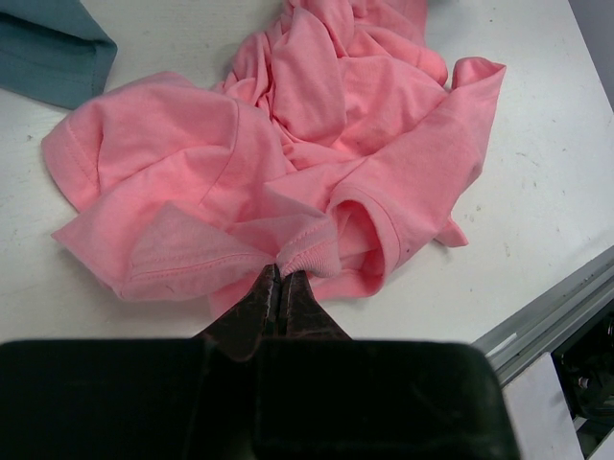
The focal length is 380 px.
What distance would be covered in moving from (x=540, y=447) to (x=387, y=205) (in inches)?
11.21

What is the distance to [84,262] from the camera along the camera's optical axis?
7.32 inches

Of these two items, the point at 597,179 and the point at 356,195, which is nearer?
the point at 356,195

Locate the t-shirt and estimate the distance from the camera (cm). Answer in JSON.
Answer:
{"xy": [317, 163], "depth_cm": 26.0}

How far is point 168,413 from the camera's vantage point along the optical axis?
3.2 cm

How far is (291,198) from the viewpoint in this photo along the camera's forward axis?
21.0 cm

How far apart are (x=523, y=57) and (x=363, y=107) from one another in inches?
11.54

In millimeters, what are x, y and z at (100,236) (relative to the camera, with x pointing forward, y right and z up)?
(191, -102, -1)

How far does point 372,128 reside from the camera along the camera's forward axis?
0.29 metres

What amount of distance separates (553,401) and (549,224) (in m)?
0.18

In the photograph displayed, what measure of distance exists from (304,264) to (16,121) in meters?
0.19

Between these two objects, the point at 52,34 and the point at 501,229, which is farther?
the point at 501,229

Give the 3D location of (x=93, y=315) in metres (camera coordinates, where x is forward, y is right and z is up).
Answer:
(0.210, -0.116, -0.046)

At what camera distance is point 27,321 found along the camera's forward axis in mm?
196

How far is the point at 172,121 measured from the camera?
0.21 meters

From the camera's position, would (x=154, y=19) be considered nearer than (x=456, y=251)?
Yes

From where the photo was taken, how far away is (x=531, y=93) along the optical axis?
0.44 meters

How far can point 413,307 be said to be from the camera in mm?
307
